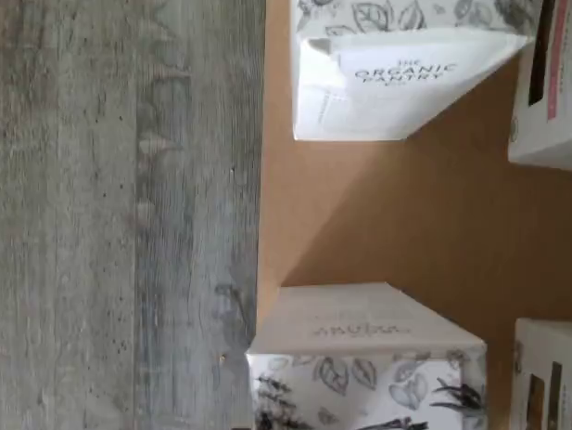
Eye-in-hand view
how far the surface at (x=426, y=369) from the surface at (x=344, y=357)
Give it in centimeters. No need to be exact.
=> Estimated: 2 cm.
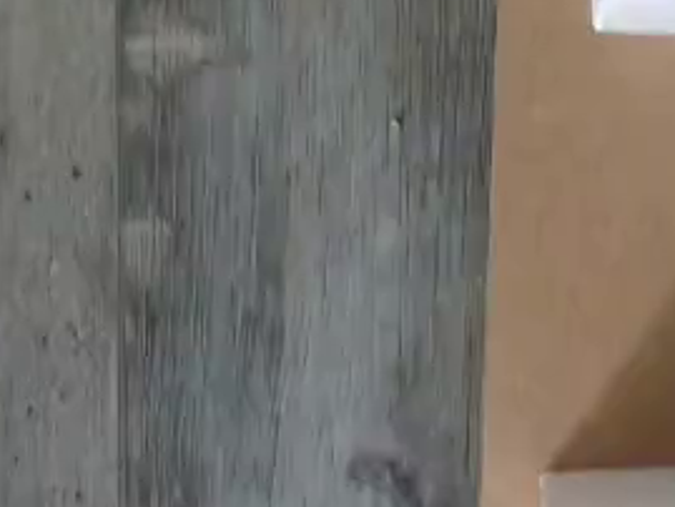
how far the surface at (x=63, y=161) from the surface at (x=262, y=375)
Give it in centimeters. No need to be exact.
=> Estimated: 7 cm.
